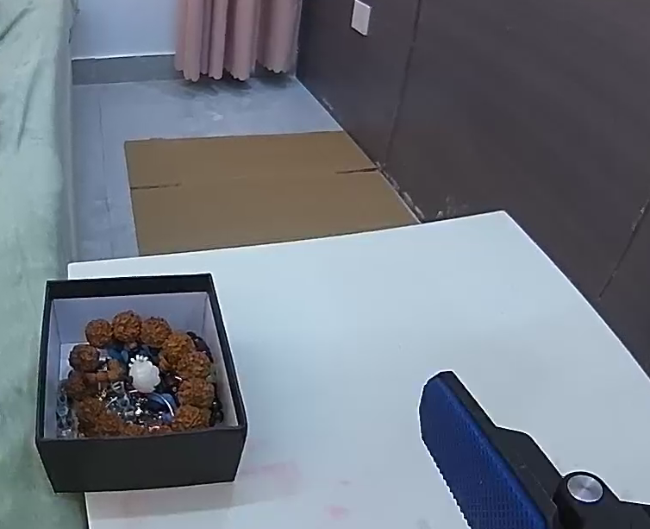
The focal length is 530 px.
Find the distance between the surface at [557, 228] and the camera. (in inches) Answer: Estimated at 36.6 in.
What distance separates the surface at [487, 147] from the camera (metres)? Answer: Maybe 1.078 m.
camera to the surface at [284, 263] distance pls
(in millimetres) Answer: 444 mm.
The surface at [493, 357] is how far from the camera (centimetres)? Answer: The surface at [493, 357] sits about 40.4 cm away.
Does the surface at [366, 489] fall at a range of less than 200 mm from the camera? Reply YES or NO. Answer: NO
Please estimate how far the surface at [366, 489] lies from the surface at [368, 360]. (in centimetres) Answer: It comes to 10.3 cm.
